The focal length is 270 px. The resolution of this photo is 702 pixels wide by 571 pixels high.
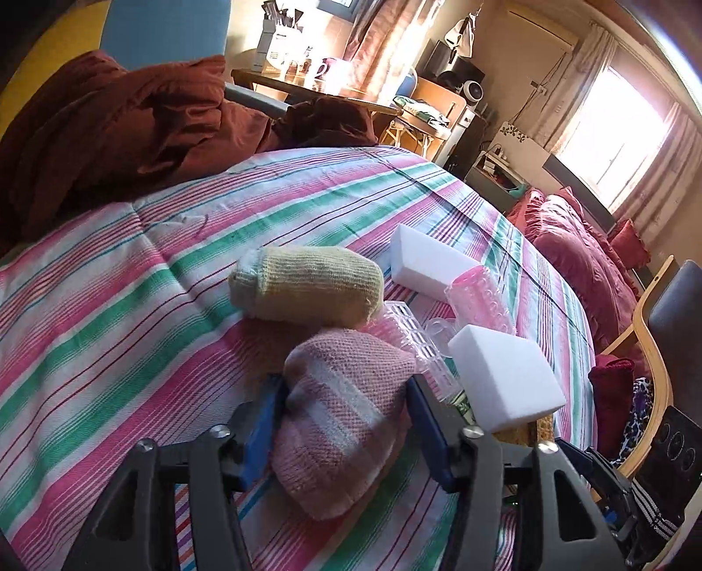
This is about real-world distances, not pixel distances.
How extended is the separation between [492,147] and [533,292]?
258.0 centimetres

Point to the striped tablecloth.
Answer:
(110, 307)

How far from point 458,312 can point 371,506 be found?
0.440 feet

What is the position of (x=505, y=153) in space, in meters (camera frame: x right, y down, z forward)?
(1.555, -1.489, 1.965)

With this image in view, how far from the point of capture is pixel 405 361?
12.3 centimetres

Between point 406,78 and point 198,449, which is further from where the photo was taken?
point 406,78

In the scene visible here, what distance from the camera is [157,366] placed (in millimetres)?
112

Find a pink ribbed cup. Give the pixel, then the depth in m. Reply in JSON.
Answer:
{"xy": [478, 298], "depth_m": 0.174}

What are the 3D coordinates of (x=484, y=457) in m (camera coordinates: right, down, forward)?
(0.040, 0.043, 0.061)

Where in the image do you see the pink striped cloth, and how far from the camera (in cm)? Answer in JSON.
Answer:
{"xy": [342, 417], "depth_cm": 9.8}

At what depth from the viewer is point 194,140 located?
0.177 metres

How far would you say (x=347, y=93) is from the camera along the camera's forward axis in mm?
1028

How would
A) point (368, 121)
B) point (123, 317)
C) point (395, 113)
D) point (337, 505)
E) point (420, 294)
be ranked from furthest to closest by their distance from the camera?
point (395, 113)
point (368, 121)
point (420, 294)
point (123, 317)
point (337, 505)

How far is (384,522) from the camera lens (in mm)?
103

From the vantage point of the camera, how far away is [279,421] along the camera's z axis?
0.101 meters

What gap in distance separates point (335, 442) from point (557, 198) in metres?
2.153

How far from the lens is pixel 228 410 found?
11.5 cm

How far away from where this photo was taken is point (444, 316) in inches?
8.32

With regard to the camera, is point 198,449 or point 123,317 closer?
point 198,449

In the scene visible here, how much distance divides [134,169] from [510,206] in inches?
103.86
